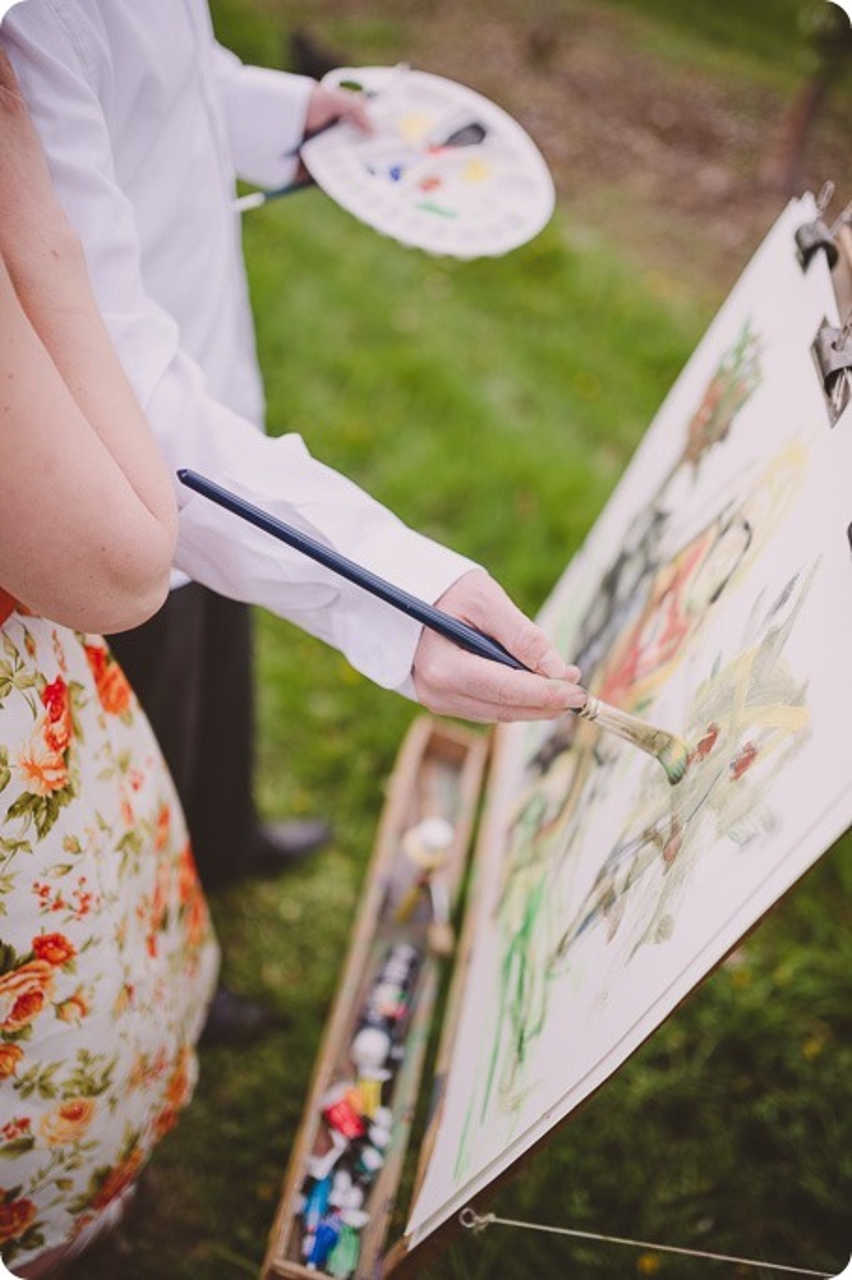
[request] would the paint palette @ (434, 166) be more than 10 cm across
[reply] Yes
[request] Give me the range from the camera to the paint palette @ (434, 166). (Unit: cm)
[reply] 132.5 cm
